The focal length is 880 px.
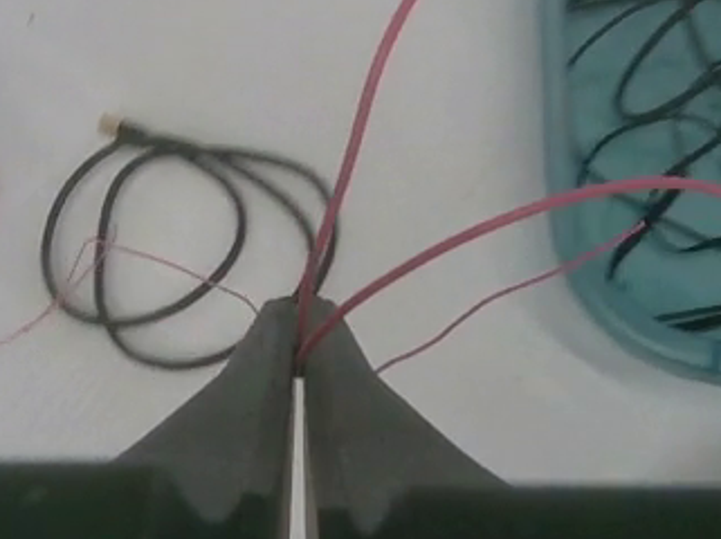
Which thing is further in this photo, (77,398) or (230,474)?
(77,398)

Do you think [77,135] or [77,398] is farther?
[77,135]

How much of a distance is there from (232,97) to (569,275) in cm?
24.1

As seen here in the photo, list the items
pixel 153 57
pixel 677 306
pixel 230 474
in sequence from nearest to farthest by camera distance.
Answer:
pixel 230 474 → pixel 677 306 → pixel 153 57

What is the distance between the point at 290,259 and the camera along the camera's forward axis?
51.4 centimetres

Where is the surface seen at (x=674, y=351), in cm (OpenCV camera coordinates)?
(14.6, 3.8, 42.2)

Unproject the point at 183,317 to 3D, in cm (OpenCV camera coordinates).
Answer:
(-10.2, 2.7, 50.0)

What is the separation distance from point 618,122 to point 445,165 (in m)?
0.11

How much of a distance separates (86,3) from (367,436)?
1.791 ft

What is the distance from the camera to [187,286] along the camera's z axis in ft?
1.66

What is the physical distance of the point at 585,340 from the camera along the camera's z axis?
507 millimetres

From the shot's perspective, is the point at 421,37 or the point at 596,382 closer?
the point at 596,382

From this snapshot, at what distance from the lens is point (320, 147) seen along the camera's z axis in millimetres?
538

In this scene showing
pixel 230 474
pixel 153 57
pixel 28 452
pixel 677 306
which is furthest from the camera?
pixel 153 57

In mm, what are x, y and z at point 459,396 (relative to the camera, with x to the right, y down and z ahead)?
(54, 70, 493)

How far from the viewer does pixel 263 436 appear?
88 millimetres

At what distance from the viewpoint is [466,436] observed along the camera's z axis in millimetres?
487

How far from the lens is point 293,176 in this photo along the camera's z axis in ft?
1.74

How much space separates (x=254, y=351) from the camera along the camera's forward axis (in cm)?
11.7

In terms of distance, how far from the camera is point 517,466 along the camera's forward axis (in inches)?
19.02

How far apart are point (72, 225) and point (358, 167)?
17.6 cm

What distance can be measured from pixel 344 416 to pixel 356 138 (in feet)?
1.47

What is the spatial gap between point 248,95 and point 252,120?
0.02 metres
